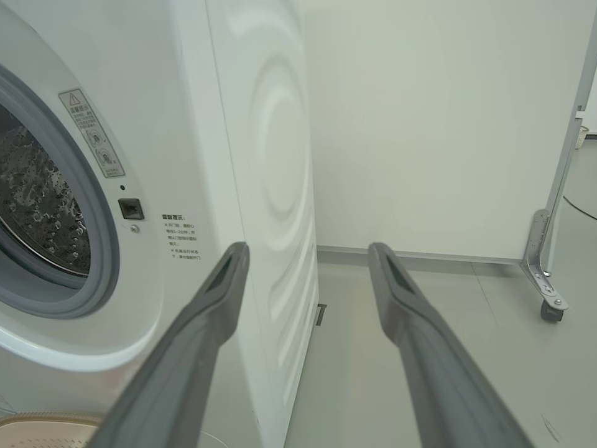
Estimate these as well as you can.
- Is a cream basket in the frame?
- Yes
- How far off is the caster from whoever took this picture? No need to be exact.
- About 73 cm
- Report the depth value at point 219,190. No need to be exact.
- About 27 cm
- depth from camera for the white partition panel at 434,124
No need to be exact.
- About 79 cm
- Where along the depth axis is point 406,413, counting from the camera? No need to be exact.
- About 56 cm
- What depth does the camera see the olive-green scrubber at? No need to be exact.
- Olive-green scrubber not visible
- Length of the straight line joining the washing machine at 247,124 and point 153,231? No need to be exact.
- About 15 cm
